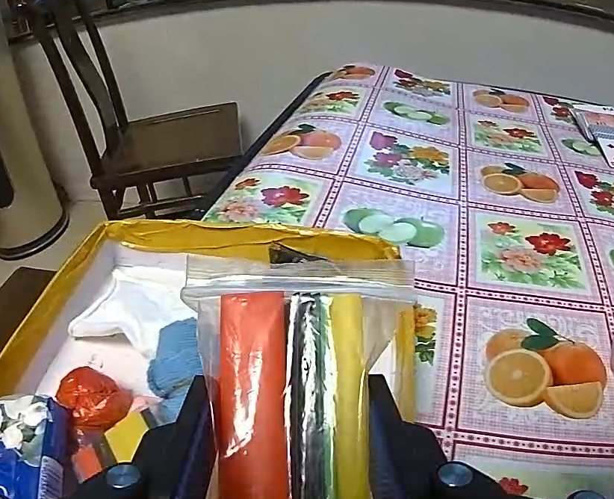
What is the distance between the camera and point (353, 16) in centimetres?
128 centimetres
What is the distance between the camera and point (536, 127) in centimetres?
57 centimetres
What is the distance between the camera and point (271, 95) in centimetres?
151 centimetres
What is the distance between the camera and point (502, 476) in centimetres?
21 centimetres
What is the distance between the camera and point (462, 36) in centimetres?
123 centimetres
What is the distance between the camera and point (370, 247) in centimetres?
31 centimetres
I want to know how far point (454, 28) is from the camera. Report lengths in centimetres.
122 centimetres
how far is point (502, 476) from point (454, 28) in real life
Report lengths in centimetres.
133 centimetres
